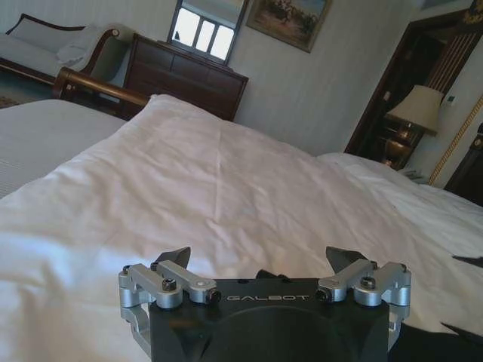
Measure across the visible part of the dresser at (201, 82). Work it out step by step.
Physical size ~ 114.1 cm
Edges: (129, 60), (242, 96)
Size in the image = sqrt((242 - 129)**2 + (96 - 60)**2) = 119 px
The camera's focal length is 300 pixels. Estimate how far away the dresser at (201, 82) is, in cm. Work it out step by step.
Distance = focal length * physical size / size in the image = 300 * 114.1 / 119 = 287.6 cm
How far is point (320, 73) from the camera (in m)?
3.528
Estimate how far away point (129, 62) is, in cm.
284.1
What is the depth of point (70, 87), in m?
1.545
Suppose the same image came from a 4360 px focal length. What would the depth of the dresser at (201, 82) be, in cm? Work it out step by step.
Distance = focal length * physical size / size in the image = 4360 * 114.1 / 119 = 4180.5 cm
